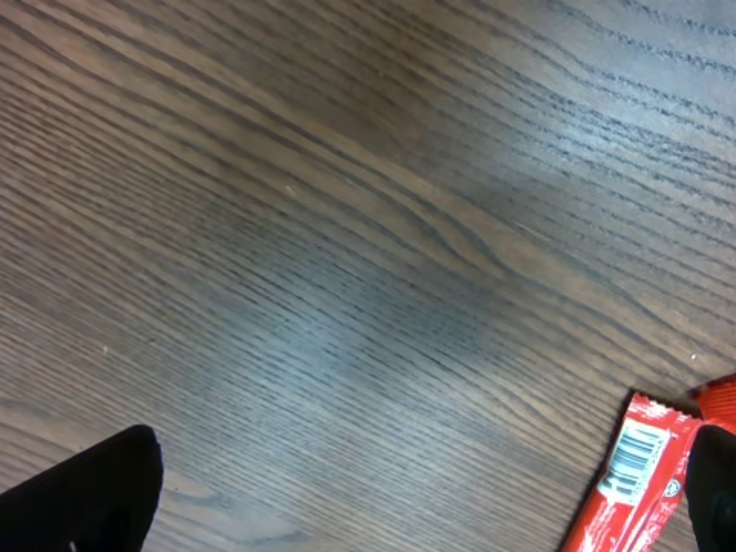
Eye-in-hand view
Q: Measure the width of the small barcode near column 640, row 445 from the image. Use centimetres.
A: 1.7 cm
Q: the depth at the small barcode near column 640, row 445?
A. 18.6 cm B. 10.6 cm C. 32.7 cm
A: A
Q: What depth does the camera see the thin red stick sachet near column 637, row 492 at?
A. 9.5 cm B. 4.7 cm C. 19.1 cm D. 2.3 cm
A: C
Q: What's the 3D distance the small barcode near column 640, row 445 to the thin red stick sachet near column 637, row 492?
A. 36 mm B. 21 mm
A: B
